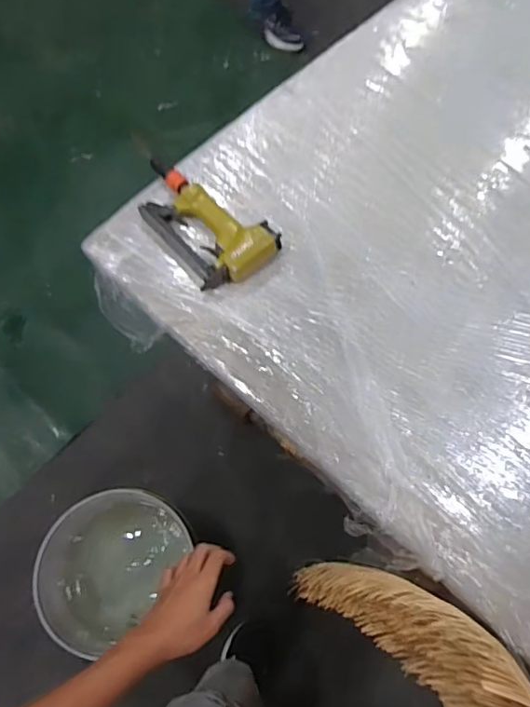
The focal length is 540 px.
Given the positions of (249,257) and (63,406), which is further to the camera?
(63,406)

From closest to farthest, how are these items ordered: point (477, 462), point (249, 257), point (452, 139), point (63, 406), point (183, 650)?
point (183, 650) < point (477, 462) < point (249, 257) < point (452, 139) < point (63, 406)

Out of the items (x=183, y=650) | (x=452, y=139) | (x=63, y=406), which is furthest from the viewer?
(x=63, y=406)

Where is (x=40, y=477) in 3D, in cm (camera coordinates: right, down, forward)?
(-60.2, 33.3, 146.5)

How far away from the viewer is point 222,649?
1.30m

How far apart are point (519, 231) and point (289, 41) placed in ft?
5.21

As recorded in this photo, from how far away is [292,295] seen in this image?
2.656 feet

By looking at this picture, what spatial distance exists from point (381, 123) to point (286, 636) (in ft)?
3.84

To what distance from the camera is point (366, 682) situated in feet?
4.11

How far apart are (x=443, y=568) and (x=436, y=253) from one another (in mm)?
475

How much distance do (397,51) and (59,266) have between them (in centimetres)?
117.8

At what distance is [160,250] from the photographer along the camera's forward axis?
0.83m

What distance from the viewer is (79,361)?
1657 mm

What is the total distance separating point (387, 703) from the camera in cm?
121.8

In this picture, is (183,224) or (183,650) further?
(183,224)

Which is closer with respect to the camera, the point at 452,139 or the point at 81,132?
the point at 452,139

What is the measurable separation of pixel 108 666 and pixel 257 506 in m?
0.90

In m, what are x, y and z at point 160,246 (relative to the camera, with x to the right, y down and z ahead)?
(-0.160, -0.165, 0.831)

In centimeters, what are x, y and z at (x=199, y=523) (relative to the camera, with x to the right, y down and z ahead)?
(-17.3, 45.4, 143.7)

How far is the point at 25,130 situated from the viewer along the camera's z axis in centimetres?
184.1

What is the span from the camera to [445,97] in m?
0.97

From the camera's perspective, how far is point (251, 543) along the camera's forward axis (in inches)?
54.99

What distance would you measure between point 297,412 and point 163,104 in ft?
5.28
